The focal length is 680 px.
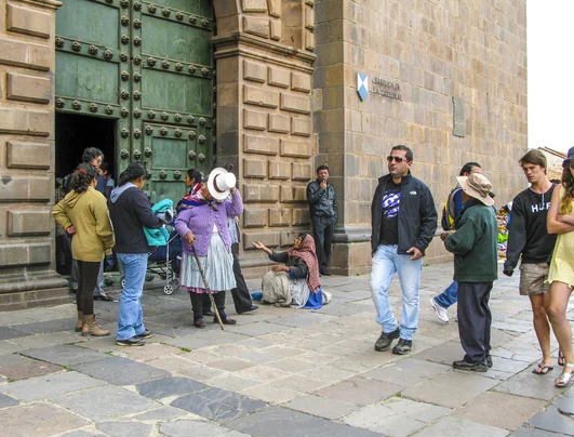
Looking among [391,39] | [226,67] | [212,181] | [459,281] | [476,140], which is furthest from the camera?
[476,140]

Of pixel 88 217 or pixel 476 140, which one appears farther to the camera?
pixel 476 140

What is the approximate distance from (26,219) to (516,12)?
51.3 ft

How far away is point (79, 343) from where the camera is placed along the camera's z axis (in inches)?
250

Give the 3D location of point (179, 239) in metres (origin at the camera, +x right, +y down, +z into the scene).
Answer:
(-1.43, 0.28, 9.06)

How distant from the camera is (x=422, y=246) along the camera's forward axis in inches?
235

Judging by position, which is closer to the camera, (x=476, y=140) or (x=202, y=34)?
(x=202, y=34)

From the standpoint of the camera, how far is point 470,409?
459 centimetres

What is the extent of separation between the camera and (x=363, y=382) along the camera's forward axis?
522 centimetres

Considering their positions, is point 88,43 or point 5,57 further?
point 88,43

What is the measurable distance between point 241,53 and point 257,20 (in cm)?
70

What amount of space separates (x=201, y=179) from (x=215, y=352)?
2.52m

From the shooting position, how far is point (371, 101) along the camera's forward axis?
1256 cm

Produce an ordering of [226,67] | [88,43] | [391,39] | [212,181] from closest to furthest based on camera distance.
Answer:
[212,181] < [88,43] < [226,67] < [391,39]

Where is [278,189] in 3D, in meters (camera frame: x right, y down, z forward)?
(-0.15, -0.48, 11.37)

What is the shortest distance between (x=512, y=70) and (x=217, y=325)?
1444cm

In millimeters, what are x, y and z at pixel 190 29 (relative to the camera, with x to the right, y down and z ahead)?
(-1519, -2980, 10724)

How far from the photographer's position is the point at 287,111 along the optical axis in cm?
1161

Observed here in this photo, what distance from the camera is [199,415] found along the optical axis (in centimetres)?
441

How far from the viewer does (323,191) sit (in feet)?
37.9

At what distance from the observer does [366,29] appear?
12.5 m

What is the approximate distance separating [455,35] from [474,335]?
11490mm

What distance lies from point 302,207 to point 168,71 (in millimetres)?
3277
